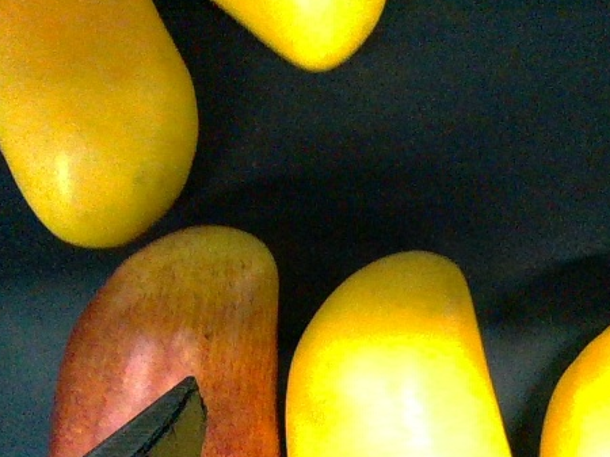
If this photo were flipped vertically, top to bottom, would the yellow mango located at (396, 429) be on the right or left side of the dark red fruit located at (180, 361)? -> right
To help someone find the dark red fruit located at (180, 361), should I tell them to look right of the yellow mango located at (396, 429) in the image? -> no
